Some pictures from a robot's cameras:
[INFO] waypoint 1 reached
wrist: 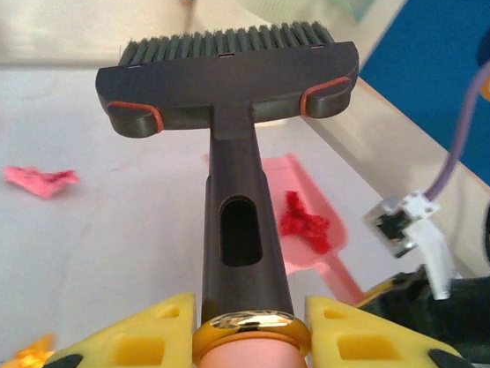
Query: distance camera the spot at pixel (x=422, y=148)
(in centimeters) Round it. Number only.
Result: 66
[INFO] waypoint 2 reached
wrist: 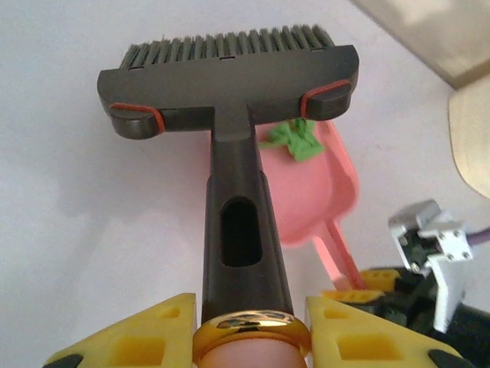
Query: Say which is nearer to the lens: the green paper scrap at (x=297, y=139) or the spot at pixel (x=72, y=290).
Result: spot at pixel (x=72, y=290)
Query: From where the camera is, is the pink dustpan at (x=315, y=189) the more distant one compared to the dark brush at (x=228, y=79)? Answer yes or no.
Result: Yes.
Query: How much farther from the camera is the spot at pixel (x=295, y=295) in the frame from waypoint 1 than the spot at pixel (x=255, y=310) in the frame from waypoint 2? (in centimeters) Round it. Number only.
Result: 35
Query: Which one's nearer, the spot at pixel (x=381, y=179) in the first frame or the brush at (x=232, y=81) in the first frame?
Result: brush at (x=232, y=81) in the first frame
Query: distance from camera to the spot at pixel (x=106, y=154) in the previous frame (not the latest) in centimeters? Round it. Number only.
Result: 47
